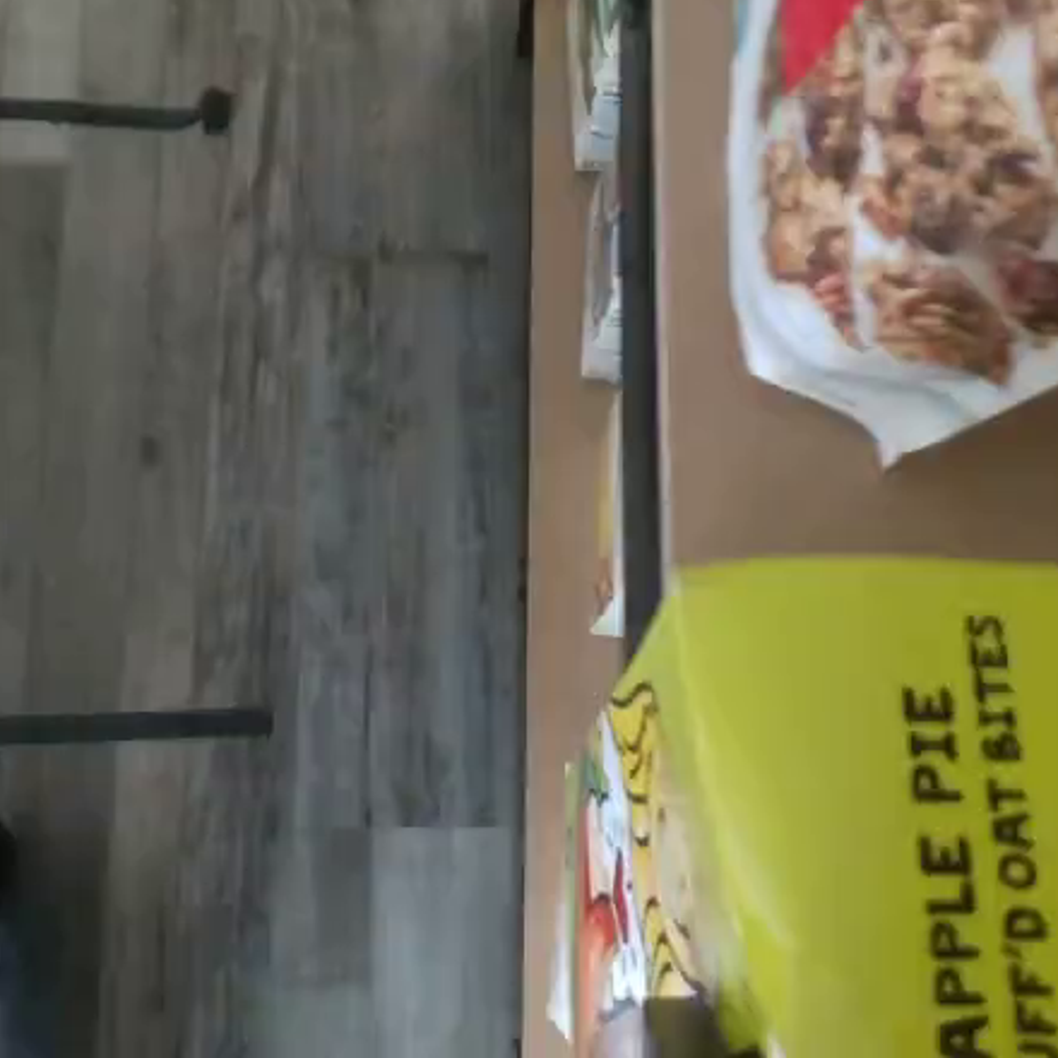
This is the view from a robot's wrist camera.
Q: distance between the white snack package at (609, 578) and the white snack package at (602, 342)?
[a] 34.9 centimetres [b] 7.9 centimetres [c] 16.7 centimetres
c
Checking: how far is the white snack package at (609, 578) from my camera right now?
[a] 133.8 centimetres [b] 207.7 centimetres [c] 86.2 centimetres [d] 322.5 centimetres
c
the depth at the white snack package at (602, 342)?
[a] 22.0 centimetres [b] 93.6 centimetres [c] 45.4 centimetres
b
